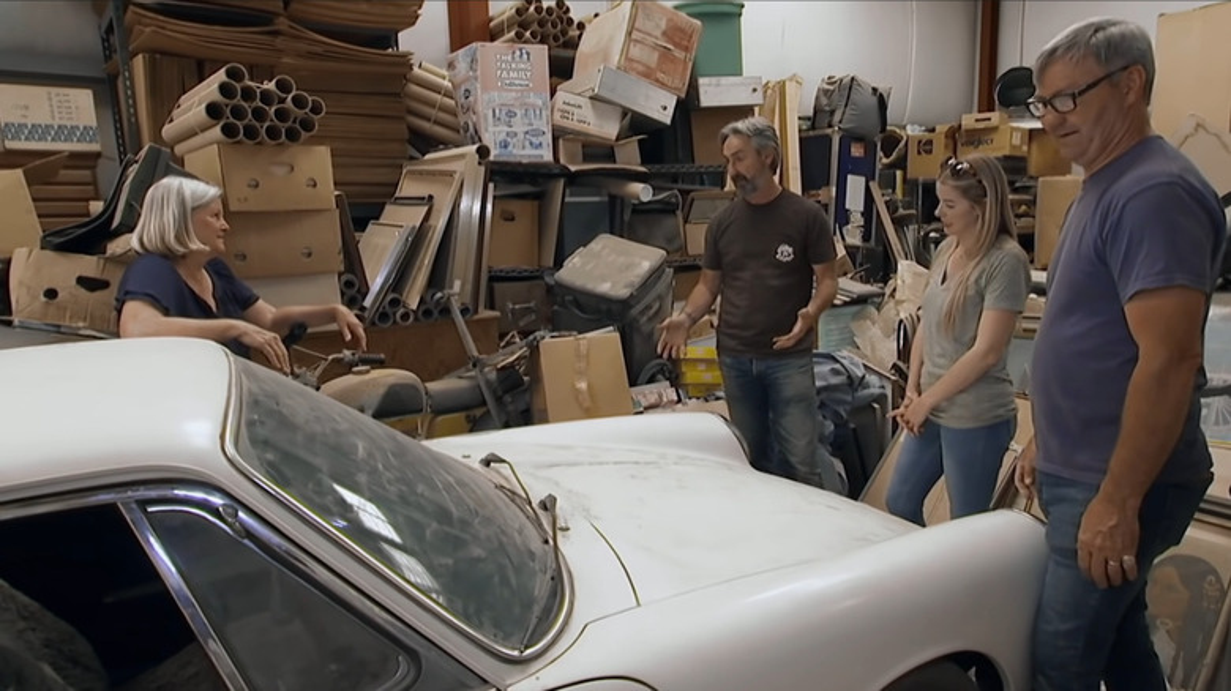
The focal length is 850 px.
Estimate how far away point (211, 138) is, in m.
3.60
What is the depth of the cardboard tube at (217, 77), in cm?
364.1
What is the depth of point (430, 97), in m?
5.28
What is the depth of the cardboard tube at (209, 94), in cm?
358.1
